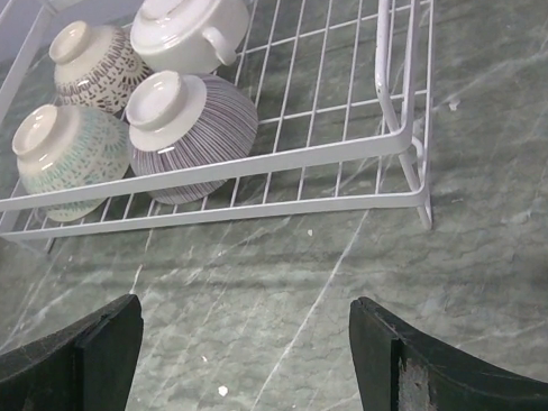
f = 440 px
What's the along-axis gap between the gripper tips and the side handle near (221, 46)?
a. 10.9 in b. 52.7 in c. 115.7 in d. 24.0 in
a

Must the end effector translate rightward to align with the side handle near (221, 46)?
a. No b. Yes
a

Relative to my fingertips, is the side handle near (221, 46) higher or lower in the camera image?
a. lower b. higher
b

